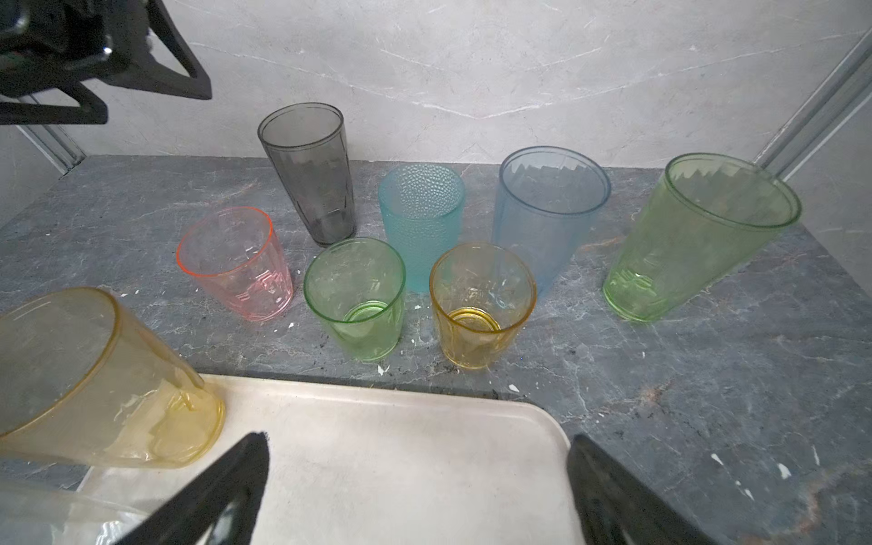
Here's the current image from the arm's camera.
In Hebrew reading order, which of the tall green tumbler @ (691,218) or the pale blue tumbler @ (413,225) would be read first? the tall green tumbler
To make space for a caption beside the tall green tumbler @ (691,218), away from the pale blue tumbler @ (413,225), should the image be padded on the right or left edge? right
